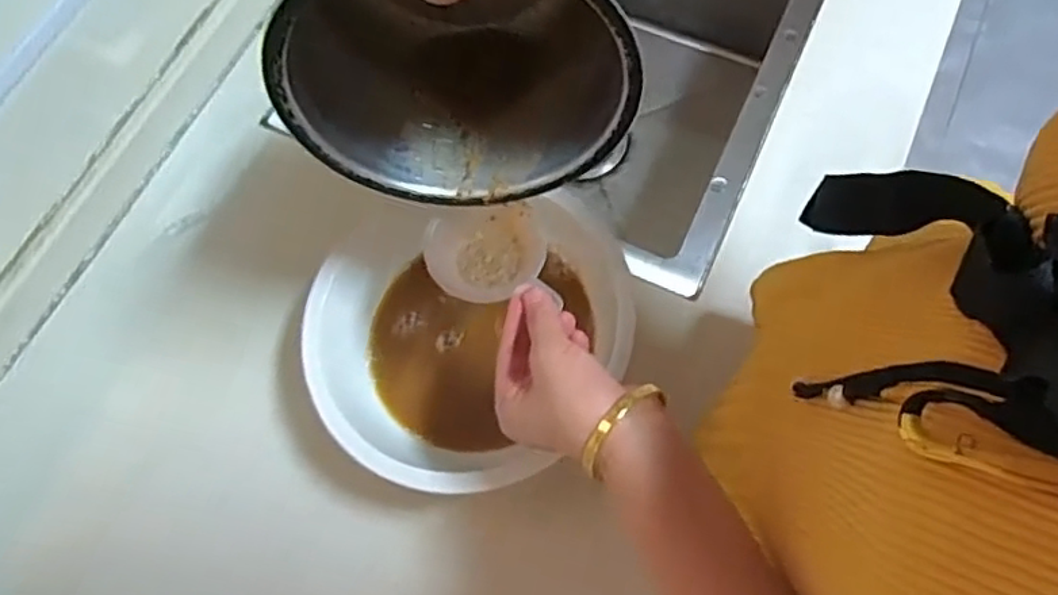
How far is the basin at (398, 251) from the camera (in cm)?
55.6
